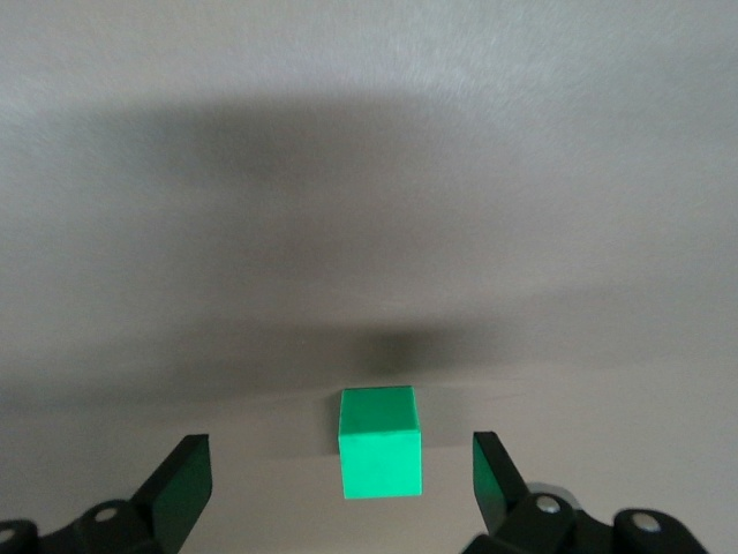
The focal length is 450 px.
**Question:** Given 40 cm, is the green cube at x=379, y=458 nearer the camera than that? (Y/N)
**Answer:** Y

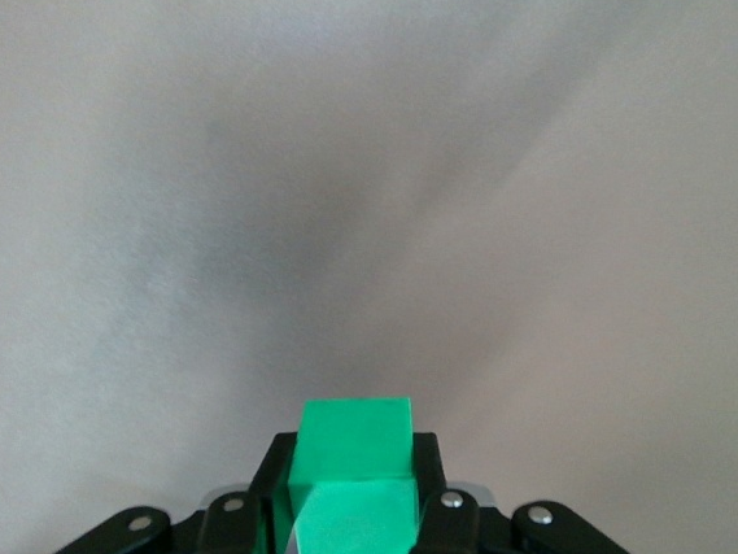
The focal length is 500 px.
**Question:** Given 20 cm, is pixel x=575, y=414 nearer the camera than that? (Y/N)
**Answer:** N

